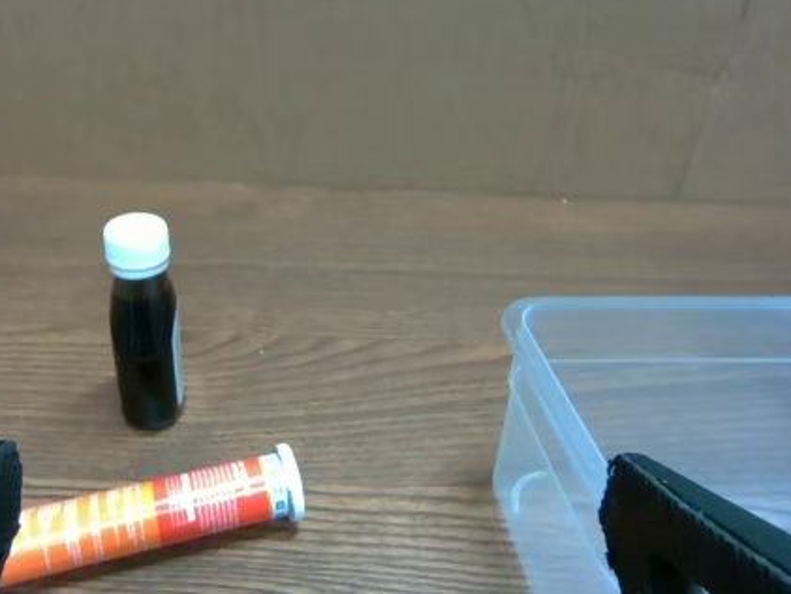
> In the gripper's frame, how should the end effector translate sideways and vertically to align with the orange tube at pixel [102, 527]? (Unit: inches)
3.3 in left, 5.3 in down
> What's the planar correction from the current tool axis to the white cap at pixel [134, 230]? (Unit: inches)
3.2 in left, 1.6 in down
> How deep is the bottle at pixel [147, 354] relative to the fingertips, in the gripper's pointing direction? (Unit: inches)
roughly 7.0 in
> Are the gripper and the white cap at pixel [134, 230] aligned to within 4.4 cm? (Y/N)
N
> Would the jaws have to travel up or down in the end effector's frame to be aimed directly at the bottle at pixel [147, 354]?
down
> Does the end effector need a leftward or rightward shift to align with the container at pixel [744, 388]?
right
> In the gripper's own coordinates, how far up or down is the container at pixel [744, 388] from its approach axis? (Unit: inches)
4.4 in down
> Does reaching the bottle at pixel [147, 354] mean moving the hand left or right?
left
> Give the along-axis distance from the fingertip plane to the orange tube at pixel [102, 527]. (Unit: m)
roughly 0.103 m
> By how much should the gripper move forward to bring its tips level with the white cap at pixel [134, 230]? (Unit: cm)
roughly 19.1 cm
